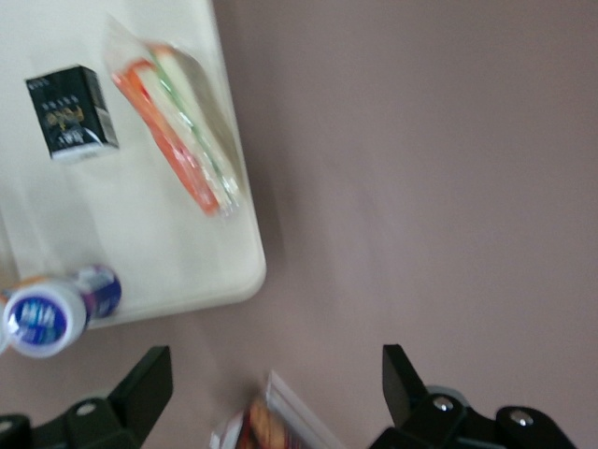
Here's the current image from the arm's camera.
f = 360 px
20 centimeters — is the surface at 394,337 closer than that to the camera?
Nope
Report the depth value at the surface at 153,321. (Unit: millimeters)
About 365 millimeters
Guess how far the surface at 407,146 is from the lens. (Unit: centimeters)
About 34.5 centimeters
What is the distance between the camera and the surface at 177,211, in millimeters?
About 350 millimeters
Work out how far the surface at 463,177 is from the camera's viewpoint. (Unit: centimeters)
About 34.8 centimeters
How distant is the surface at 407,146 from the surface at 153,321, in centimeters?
About 30.7 centimeters
